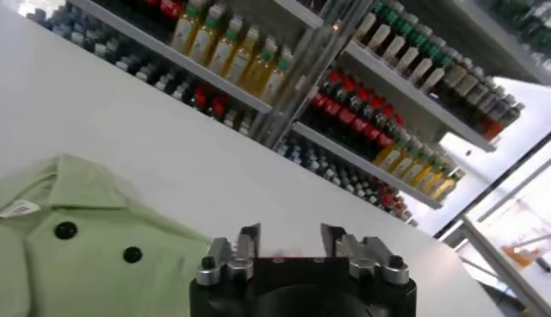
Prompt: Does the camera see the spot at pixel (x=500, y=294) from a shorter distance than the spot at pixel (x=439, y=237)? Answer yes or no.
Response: no

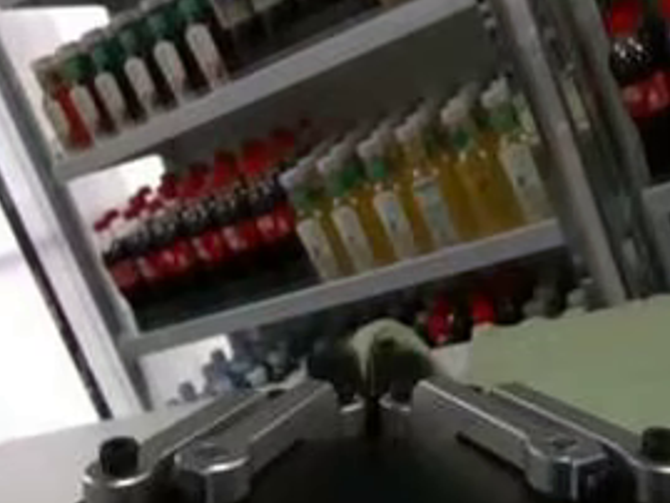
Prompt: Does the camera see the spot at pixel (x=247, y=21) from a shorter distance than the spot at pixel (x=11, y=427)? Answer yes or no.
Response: yes

